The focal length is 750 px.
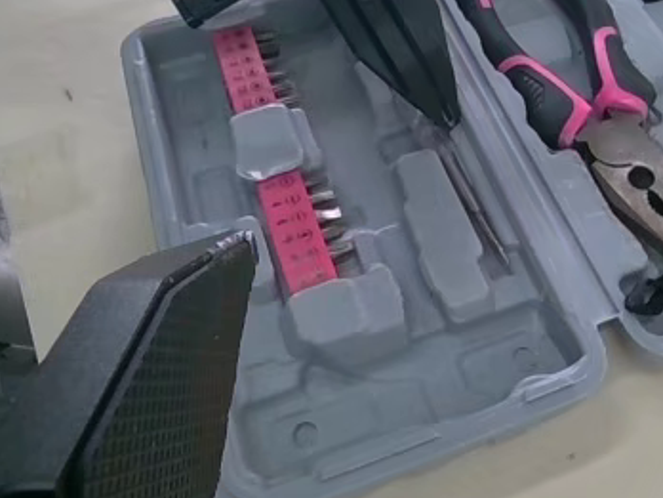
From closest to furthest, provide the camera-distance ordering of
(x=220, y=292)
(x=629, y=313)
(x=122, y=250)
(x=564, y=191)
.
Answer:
(x=220, y=292) → (x=629, y=313) → (x=564, y=191) → (x=122, y=250)

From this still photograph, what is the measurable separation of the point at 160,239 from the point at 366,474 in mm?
104

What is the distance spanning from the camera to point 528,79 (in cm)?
27.6

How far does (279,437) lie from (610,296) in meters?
0.110

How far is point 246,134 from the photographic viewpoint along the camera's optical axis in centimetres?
27.7

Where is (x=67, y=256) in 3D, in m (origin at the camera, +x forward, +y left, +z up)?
(0.287, 0.093, -0.002)

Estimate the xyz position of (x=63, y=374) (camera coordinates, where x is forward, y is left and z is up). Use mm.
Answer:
(70, 23, -11)

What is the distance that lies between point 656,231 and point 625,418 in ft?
0.200

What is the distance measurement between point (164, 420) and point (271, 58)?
0.248m

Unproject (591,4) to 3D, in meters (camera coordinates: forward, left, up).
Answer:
(0.290, -0.106, 0.099)

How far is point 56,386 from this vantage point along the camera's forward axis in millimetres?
68

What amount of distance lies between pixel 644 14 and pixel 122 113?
0.218 m

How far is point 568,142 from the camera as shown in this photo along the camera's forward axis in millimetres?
262

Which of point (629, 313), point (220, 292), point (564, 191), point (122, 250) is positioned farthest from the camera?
point (122, 250)

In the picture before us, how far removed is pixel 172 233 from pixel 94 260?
0.137 ft

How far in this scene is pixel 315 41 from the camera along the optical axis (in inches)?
12.30

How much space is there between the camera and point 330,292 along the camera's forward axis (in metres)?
0.243

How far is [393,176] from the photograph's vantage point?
0.271m

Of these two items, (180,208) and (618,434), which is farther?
(180,208)

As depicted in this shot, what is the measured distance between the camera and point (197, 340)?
0.281 feet

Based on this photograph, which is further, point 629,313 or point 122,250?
point 122,250

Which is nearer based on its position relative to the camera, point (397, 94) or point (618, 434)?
point (618, 434)

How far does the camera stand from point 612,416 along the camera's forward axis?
23.2cm
